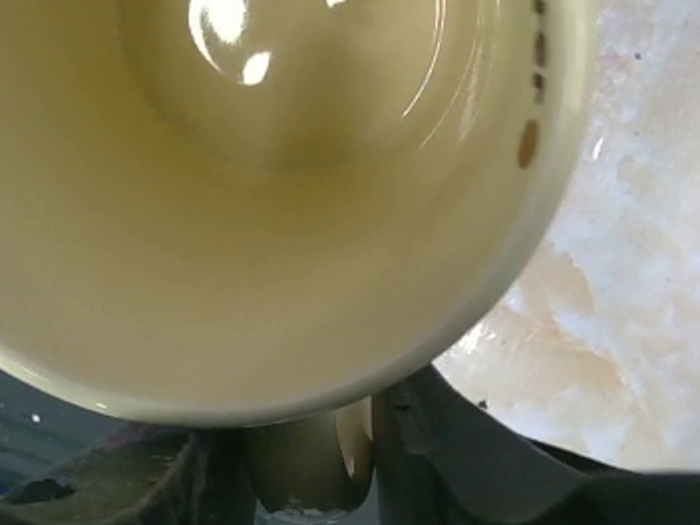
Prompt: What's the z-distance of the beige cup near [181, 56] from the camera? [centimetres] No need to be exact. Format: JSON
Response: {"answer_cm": 13}

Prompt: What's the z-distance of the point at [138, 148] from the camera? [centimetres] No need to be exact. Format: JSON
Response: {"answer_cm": 12}

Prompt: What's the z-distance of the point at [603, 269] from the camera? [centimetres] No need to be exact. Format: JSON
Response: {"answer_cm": 18}

